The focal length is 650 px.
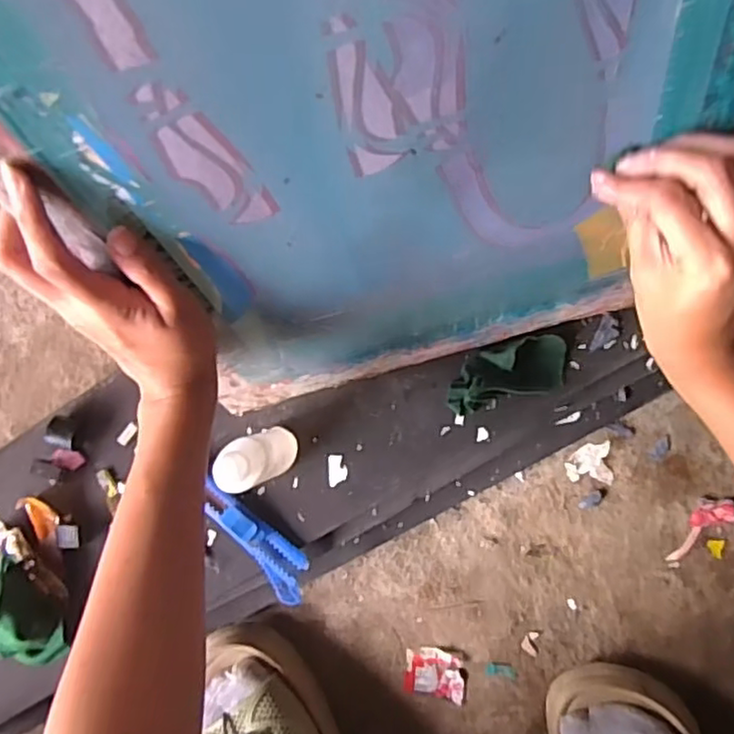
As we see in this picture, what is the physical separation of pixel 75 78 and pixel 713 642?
55.0cm

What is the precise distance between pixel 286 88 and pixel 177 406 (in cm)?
17.2

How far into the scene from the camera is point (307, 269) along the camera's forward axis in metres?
0.354

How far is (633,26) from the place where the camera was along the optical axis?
258mm

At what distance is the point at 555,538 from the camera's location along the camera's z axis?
51.5 centimetres

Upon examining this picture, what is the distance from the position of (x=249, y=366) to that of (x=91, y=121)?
0.650 ft

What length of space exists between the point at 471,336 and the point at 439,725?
318mm

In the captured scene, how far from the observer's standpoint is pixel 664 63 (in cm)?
27.5

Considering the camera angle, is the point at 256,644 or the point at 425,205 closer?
the point at 425,205

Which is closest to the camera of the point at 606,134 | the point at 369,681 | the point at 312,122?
the point at 312,122

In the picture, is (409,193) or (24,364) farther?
(24,364)

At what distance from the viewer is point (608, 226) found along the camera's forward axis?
36.8cm

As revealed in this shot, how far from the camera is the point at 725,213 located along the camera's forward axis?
0.953ft

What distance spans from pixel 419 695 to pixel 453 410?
0.243m

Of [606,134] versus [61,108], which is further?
[606,134]

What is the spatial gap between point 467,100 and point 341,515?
307 mm

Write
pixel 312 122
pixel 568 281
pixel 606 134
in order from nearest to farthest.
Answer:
pixel 312 122 → pixel 606 134 → pixel 568 281

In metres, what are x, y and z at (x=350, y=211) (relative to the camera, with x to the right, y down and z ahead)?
(-0.008, -0.077, 0.321)

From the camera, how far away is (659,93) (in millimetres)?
290

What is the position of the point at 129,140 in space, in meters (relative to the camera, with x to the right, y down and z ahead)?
(-0.095, -0.091, 0.260)

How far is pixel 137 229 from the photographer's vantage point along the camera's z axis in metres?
0.302

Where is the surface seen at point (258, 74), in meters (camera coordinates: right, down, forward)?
(-0.041, -0.111, 0.246)

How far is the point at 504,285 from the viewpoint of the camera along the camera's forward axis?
400 mm
